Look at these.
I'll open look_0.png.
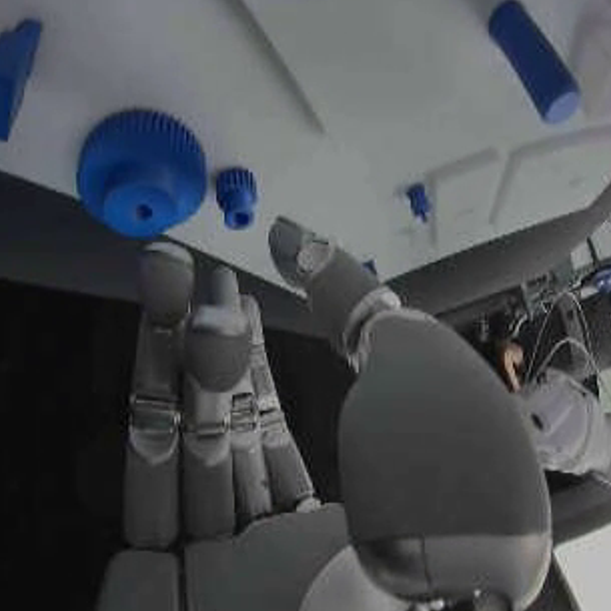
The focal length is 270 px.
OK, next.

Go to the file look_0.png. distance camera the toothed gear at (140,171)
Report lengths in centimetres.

9.4

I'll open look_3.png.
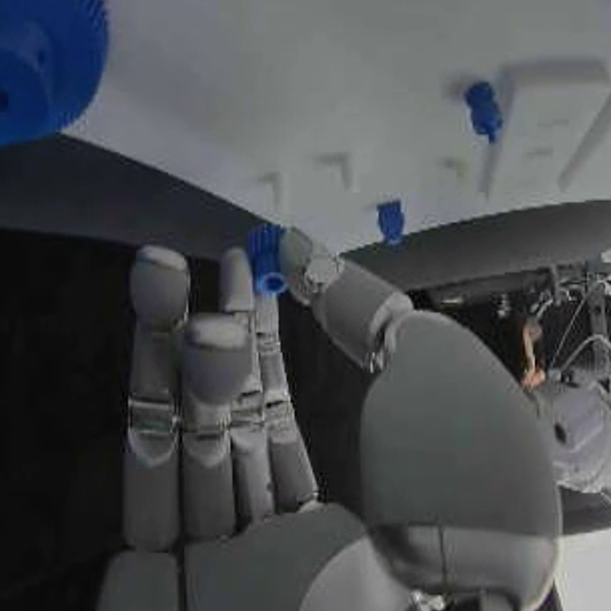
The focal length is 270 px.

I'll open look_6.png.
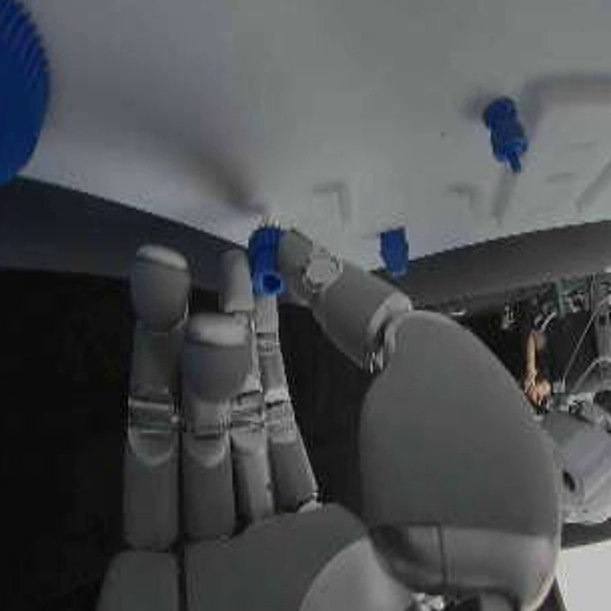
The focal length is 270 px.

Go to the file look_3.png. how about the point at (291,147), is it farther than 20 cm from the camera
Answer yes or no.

no

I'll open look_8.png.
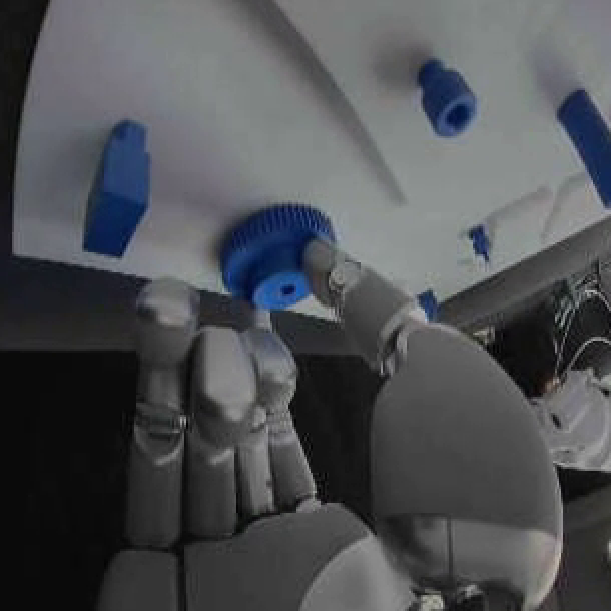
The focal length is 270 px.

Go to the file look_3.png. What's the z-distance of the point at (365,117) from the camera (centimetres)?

11.5

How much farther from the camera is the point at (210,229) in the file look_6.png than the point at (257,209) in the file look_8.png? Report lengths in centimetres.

3.7

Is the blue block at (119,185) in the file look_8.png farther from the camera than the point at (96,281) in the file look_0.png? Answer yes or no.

no

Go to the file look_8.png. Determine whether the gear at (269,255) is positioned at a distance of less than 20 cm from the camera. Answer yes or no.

yes

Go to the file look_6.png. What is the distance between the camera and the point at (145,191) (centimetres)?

10.6

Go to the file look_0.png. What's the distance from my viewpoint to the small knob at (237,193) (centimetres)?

13.0

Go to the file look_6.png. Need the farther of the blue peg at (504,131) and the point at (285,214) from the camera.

point at (285,214)

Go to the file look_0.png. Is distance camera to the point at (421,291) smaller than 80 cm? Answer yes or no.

yes

